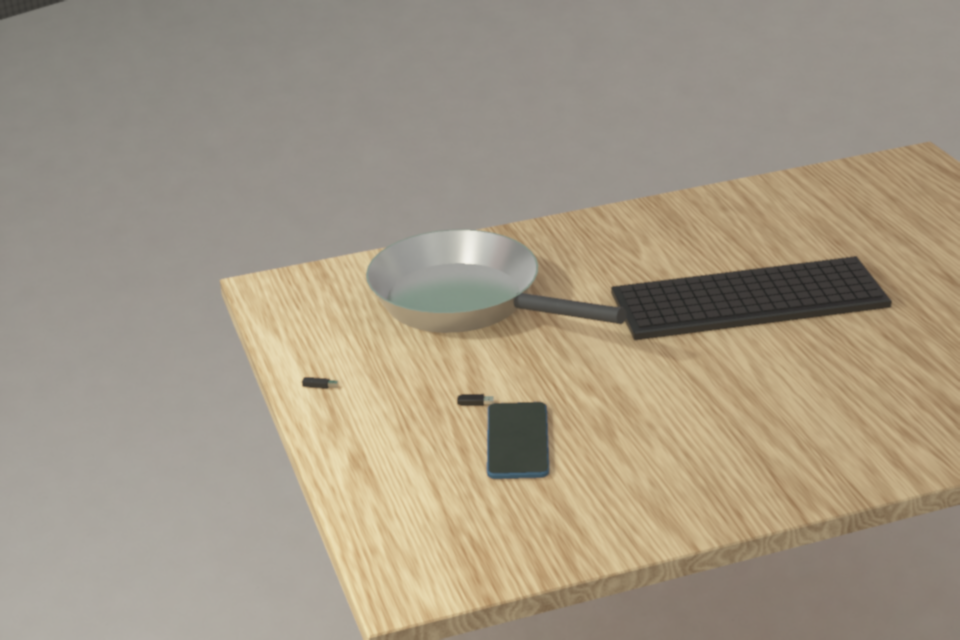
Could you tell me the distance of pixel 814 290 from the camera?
2.248 m

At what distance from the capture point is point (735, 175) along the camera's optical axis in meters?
4.043

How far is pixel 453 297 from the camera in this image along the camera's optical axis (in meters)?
2.302

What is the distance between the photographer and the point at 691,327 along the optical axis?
2.191m

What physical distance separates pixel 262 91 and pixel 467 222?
3.402ft

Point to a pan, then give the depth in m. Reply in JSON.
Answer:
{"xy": [466, 282], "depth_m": 2.337}

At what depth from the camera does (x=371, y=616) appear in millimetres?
1735

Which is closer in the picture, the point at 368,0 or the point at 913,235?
the point at 913,235

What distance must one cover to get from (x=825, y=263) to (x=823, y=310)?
0.121 m

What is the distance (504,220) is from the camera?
12.765ft

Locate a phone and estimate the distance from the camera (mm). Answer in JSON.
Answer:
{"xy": [517, 440], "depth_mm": 1987}

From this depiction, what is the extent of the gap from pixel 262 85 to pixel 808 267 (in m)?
2.675

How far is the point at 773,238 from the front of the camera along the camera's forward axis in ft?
7.932

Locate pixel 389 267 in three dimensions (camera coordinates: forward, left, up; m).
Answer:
(2.344, 0.129, 0.075)

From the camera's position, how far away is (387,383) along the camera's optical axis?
2.125 metres

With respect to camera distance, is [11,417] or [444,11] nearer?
[11,417]

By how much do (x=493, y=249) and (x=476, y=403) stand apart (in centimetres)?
36.8

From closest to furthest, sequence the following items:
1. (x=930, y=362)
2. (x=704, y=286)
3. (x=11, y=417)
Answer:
(x=930, y=362) → (x=704, y=286) → (x=11, y=417)

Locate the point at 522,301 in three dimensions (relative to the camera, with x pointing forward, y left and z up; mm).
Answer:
(2210, -57, 25)
